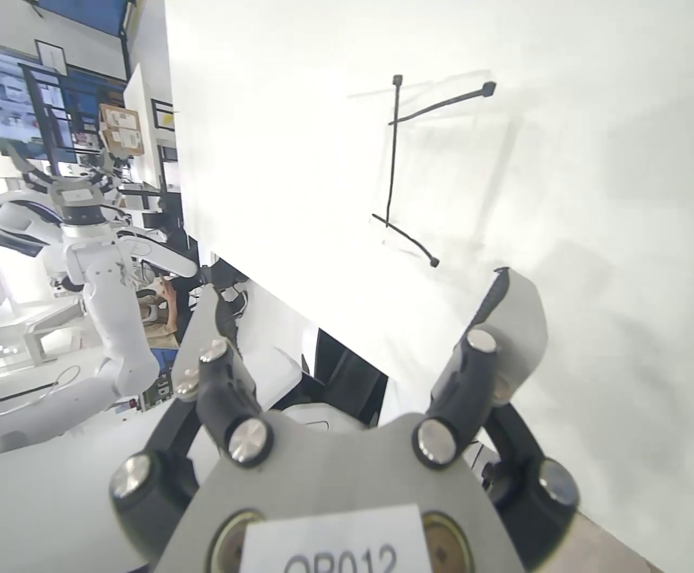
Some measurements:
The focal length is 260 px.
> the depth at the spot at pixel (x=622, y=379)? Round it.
12 centimeters
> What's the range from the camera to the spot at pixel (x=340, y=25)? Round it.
21 centimeters
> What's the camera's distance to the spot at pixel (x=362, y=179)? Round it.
22 centimeters
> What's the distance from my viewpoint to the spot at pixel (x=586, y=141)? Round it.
11 centimeters
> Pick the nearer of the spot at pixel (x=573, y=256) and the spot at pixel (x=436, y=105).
the spot at pixel (x=573, y=256)
